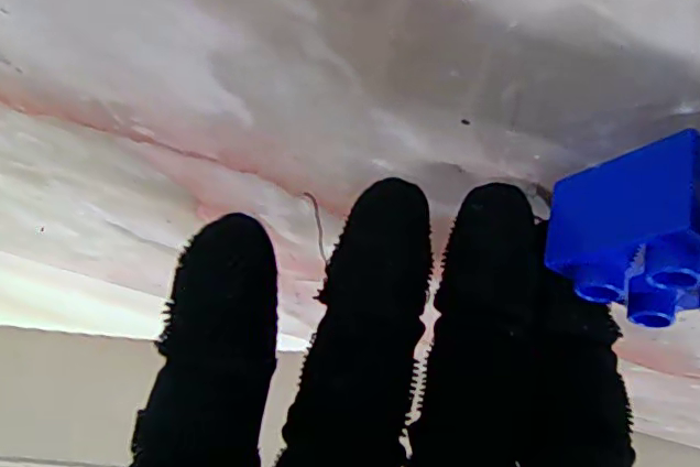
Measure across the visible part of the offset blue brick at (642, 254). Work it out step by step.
Actual size ~ 3.3 cm
Edges: (641, 324), (645, 145)
Apparent size = sqrt((645 - 641)**2 + (324 - 145)**2) = 179 px
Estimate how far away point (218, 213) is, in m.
0.19
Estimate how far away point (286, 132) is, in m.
0.13
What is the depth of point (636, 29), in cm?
8.7
